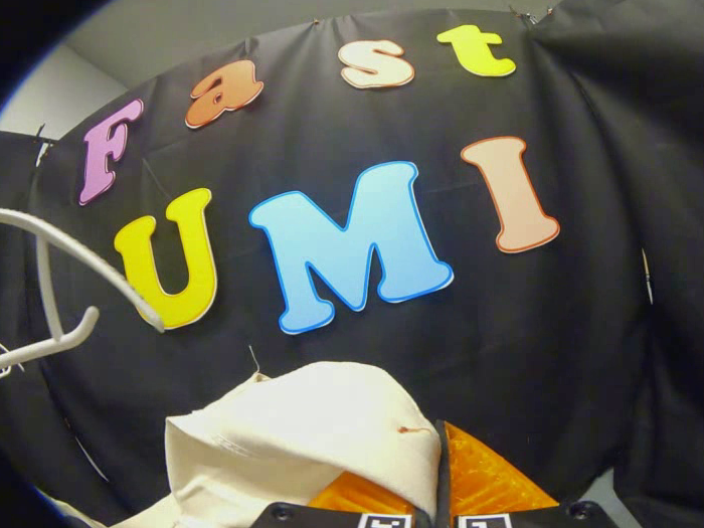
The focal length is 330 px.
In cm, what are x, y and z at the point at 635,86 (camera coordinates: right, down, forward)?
(61.6, -52.1, 42.2)

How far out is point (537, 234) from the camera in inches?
23.67

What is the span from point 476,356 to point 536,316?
0.549 feet

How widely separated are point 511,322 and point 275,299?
489 mm

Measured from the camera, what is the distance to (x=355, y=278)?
0.618 metres

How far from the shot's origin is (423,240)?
0.615 metres

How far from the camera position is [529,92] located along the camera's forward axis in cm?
63.8

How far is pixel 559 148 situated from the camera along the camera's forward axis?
61.6 centimetres

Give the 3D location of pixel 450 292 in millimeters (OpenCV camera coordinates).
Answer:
(192, 63, 610)

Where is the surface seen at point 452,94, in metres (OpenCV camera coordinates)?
(0.208, -0.470, 0.646)

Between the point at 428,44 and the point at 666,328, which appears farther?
the point at 428,44

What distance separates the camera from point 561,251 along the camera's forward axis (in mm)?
598

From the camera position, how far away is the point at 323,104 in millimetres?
662

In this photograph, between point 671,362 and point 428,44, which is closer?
point 671,362

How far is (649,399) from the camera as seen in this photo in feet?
1.773

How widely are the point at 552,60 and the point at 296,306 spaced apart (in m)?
1.016

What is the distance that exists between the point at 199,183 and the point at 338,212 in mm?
351

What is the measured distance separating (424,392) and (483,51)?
3.297ft

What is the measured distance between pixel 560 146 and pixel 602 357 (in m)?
0.616

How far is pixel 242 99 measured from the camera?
68.5cm
